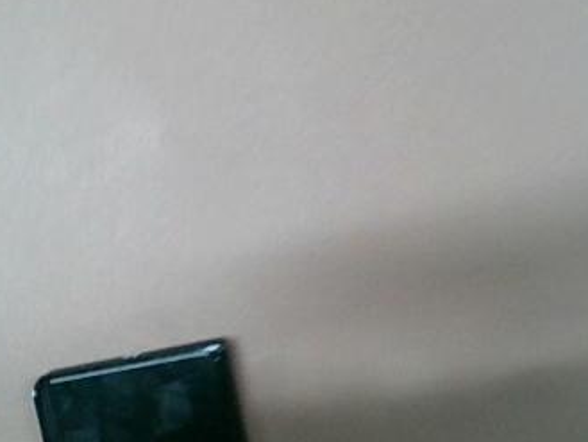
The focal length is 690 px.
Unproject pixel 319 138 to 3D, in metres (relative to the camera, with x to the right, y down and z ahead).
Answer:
(0.008, -0.028, 0.240)

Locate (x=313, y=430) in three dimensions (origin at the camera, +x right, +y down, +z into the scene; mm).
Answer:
(7, 73, 244)

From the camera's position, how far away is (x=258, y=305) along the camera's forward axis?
0.797 ft

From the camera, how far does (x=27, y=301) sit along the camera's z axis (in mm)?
246

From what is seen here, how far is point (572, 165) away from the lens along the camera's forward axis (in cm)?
23.6

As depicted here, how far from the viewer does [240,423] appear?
0.789ft

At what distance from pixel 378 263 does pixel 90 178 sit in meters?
0.106

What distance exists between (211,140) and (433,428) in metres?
0.126

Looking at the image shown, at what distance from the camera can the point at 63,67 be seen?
24.3cm

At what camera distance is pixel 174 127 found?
0.242m

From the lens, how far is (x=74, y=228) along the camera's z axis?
0.803 ft

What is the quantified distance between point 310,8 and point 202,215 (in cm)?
8.0

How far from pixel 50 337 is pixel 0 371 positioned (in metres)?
0.024

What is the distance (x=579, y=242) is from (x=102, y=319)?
166 millimetres

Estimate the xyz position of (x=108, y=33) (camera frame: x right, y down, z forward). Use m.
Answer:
(-0.066, -0.067, 0.242)

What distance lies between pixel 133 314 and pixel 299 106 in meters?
0.094

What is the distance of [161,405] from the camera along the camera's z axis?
0.239 metres

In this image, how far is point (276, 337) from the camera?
0.797 feet
